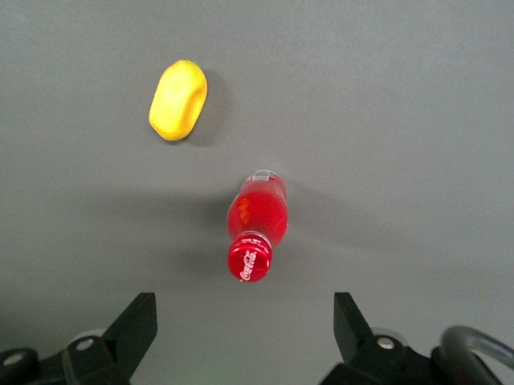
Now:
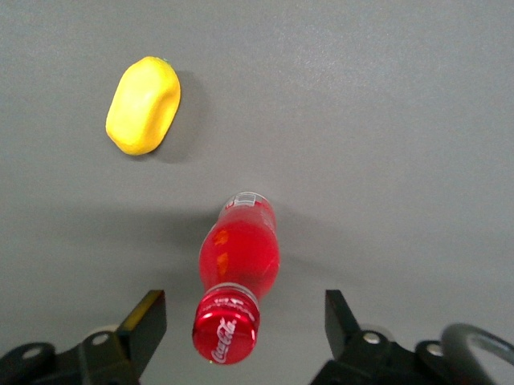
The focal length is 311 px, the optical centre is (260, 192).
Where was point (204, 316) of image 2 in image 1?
[234, 250]
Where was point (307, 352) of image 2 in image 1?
[313, 302]
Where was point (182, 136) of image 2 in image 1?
[209, 124]
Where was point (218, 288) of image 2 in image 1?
[243, 233]
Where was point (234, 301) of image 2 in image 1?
[254, 240]
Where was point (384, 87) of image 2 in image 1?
[378, 79]
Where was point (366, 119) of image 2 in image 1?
[362, 106]
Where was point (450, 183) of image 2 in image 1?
[436, 160]
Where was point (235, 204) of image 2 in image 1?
[253, 179]
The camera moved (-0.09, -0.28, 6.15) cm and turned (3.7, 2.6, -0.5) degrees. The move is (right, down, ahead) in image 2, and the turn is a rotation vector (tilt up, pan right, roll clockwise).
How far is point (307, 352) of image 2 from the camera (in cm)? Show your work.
Match in image 1: (313, 302)
Lens distortion: small
Corrected for the turn = (313, 302) rotated by (-3.7, -2.6, 0.5) degrees = (299, 325)
Disparity in y = 325 - 352 = -27 px
Pixels from centre = 325 - 192 = 133 px
Depth = (focal length * move down - pixels from centre * move ahead) / disparity = (311 * (-0.28) - 133 * 6.15) / (-27) = (-87.08 - 817.95) / (-27) = -905.03 / (-27) = 33.5 cm
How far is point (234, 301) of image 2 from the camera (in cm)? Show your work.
Match in image 1: (254, 240)
Lens distortion: small
Corrected for the turn = (254, 240) rotated by (-3.7, -2.6, 0.5) degrees = (239, 261)
Disparity in y = 261 - 301 = -40 px
Pixels from centre = 261 - 192 = 69 px
Depth = (focal length * move down - pixels from centre * move ahead) / disparity = (311 * (-0.28) - 69 * 6.15) / (-40) = (-87.08 - 424.35) / (-40) = -511.43 / (-40) = 12.8 cm
